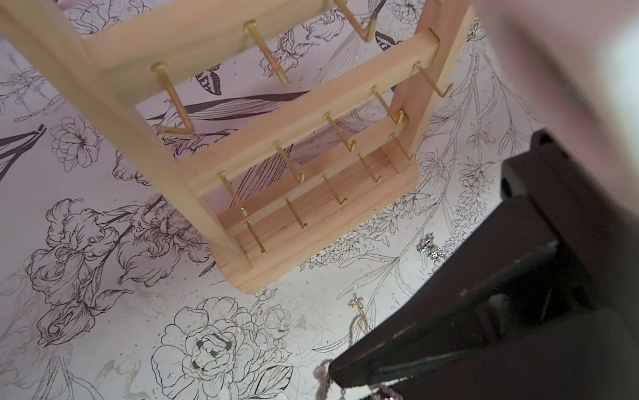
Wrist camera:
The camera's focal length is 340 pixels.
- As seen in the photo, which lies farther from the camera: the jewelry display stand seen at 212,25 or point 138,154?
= point 138,154
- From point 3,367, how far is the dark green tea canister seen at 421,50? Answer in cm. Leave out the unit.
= dark green tea canister not visible
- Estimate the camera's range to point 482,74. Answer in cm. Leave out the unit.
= 46.1
